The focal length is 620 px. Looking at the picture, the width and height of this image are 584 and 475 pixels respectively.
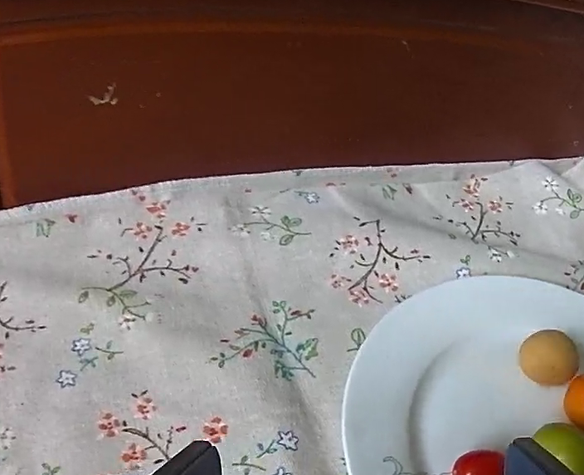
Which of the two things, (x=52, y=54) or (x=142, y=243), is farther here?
(x=142, y=243)

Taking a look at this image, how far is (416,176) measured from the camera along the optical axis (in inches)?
15.38

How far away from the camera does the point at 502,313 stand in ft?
1.016

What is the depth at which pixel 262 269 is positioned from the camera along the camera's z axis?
31.8 centimetres

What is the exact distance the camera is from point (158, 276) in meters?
0.308

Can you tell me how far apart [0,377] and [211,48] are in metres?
0.184

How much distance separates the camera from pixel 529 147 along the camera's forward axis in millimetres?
408

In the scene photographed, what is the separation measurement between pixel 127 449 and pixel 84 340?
0.196 feet

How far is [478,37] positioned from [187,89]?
0.164 m

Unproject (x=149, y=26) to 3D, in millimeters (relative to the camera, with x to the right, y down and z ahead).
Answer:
(-69, -100, 278)

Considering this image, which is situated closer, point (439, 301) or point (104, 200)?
point (439, 301)

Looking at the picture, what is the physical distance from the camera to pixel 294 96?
33.2cm

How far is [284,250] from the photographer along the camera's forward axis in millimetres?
325

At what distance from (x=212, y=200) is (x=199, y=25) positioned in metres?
0.099

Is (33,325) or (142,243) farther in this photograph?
(142,243)

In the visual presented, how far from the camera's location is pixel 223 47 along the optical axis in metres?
0.298

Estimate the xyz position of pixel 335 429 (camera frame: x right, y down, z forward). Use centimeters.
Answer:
(1.8, 8.3, 25.9)

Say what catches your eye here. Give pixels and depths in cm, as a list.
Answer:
- red cherry tomato (479, 472): 22.7 cm
- wooden cabinet (299, 61): 31.6 cm
- flowered cloth (50, 310): 28.3 cm
- white plate (390, 385): 26.5 cm
